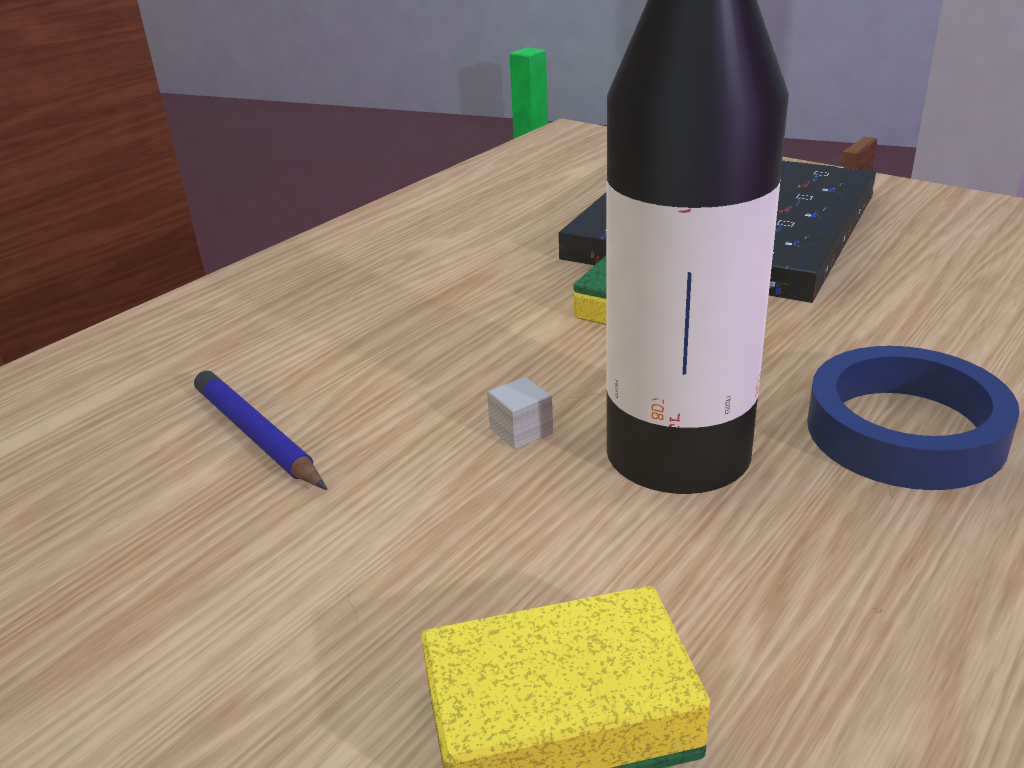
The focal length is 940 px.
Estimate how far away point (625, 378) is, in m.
0.45
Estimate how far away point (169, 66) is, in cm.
424.7
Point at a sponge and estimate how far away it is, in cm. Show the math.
Location: (567, 687)
Edges: (434, 719), (694, 669)
Span in the image = sqrt((694 - 434)^2 + (719 - 669)^2) = 265 px
Actual span: about 9.3 cm
Distance from the camera = focal length * actual span / span in the image = 940 * 9.3 / 265 = 33.0 cm
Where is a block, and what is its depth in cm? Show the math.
Location: (520, 412)
Edges: (490, 424), (551, 400)
Span in the image = sqrt((551 - 490)^2 + (424 - 400)^2) = 66 px
Actual span: about 3.7 cm
Distance from the camera = focal length * actual span / span in the image = 940 * 3.7 / 66 = 52.7 cm
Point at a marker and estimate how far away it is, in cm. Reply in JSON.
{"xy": [258, 429], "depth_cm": 51.1}
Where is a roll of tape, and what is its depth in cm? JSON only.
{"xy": [906, 450], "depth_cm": 45.1}
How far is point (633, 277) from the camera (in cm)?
41.7
